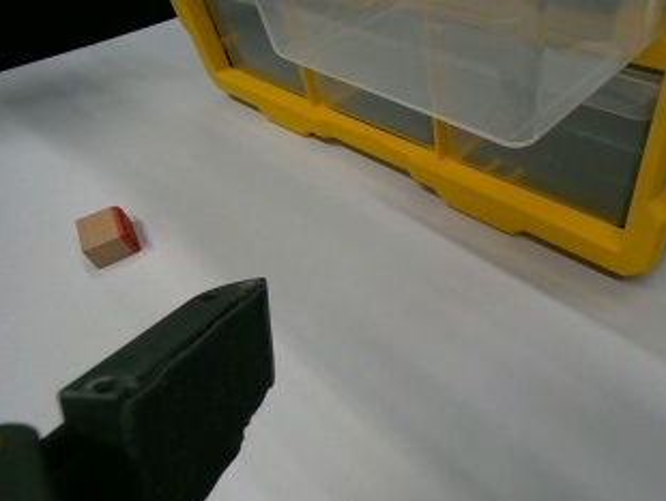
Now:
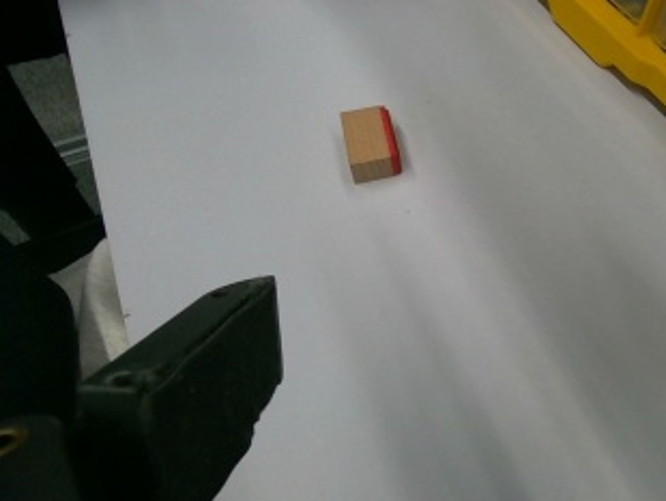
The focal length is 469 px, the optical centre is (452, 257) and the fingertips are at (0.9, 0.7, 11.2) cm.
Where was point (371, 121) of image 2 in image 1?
[103, 218]
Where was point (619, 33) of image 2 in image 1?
[300, 107]
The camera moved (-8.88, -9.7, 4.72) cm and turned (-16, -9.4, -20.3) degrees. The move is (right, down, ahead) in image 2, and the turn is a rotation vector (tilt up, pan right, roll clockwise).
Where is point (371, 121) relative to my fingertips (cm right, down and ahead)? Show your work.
Same point in image 1: (103, 218)
Lens distortion: small
Corrected for the turn = (103, 218) rotated by (16, 9.4, 20.3) degrees = (239, -16)
Shift in y = -16 - 121 = -137 px
Pixels from centre = -16 - 257 = -273 px
Depth = (focal length × move down - pixels from centre × move ahead) / shift = (469 × (-9.7) - (-273) × 4.72) / (-137) = (-4549.3 - (-1288.56)) / (-137) = -3260.74 / (-137) = 23.8 cm
Right of the camera = (x - centre x) × depth / focal length = (371 - 452) × 23.8 / 469 = -4.1 cm
Down from the camera = (y - centre y) × depth / focal length = (121 - 257) × 23.8 / 469 = -6.9 cm
From the fingertips = (right, down, depth) - fingertips = (-4.1, -6.9, 23.8) - (0.9, 0.7, 11.2) = (-5.0, -7.6, 12.6) cm
Between the fingers? no
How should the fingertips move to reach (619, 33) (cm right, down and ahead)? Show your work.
Same point in image 1: (300, 107)
Lens distortion: small
Corrected for the turn = (300, 107) rotated by (16, 9.4, 20.3) degrees = (456, -84)
Shift in x = 456 - 619 = -163 px
Pixels from centre = 456 - 452 = 4 px
Depth = (focal length × move right - pixels from centre × move ahead) / shift = (469 × (-8.88) - 4 × 4.72) / (-163) = (-4164.72 - 18.88) / (-163) = -4183.6 / (-163) = 25.7 cm
Right of the camera ≈ 9.2 cm
Down from the camera ≈ -12.4 cm
From the fingertips = (right, down, depth) - fingertips = (9.2, -12.4, 25.7) - (0.9, 0.7, 11.2) = (8.3, -13.1, 14.5) cm
Between the fingers? no
